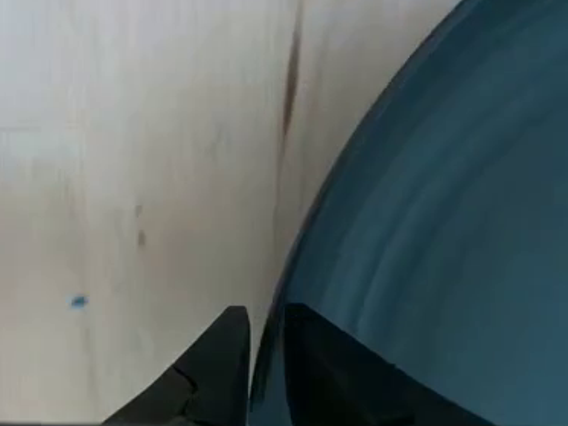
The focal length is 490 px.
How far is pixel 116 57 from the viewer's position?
0.115 metres

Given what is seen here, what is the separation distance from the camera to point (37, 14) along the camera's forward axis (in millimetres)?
109

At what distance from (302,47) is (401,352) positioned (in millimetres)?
80

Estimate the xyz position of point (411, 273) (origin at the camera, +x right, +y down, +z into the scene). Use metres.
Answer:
(0.031, 0.015, 0.126)

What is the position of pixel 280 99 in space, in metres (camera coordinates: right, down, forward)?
(-0.001, -0.028, 0.126)

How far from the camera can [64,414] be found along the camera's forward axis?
12.5cm

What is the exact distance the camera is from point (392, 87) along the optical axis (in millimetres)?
126

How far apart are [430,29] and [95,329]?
115 mm

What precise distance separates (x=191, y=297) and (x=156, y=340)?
1.5 centimetres

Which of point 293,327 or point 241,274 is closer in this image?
point 293,327

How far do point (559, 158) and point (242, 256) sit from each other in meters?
0.082

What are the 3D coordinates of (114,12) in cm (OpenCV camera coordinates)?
(-4.0, -4.7, 11.3)

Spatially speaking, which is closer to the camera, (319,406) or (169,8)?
(319,406)

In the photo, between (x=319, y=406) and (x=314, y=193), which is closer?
(x=319, y=406)

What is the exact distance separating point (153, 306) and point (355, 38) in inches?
3.36

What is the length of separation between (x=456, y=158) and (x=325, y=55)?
4.0 centimetres

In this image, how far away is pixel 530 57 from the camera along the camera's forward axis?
12.5 cm

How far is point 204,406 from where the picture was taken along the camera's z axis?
5.9cm

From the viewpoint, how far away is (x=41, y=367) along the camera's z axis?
12.2 cm

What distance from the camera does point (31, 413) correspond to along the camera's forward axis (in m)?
0.123

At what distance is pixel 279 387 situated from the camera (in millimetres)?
109
